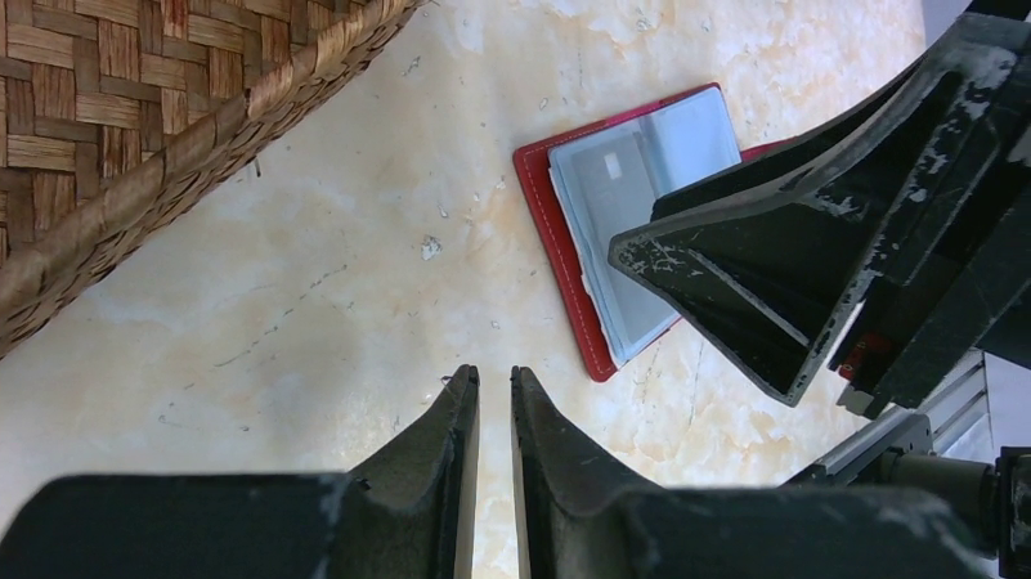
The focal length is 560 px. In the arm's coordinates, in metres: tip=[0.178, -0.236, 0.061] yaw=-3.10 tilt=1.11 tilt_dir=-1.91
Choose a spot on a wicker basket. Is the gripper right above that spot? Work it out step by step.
Wicker basket: pixel (115, 99)
Going straight down, the gripper lands at: (407, 379)
Gap right in the image ≈ -0.088 m
Gap up in the image ≈ 0.072 m
Image right, in the arm's axes = (cos(yaw), sin(yaw)) = (cos(-3.10), sin(-3.10)) = (-0.999, -0.042)
Image up, in the arm's axes = (-sin(yaw), cos(yaw)) = (0.042, -0.999)
Move = gap right × image right + gap up × image up = -0.088 × (-0.999, -0.042) + 0.072 × (0.042, -0.999) = (0.091, -0.068) m
Goal = tip + move = (0.178, -0.236) + (0.091, -0.068) = (0.269, -0.304) m
Length of the move = √(0.091² + (-0.068)²) = 0.114 m
Lined up (within 0.02 m)? 0.114 ≥ 0.02, so no
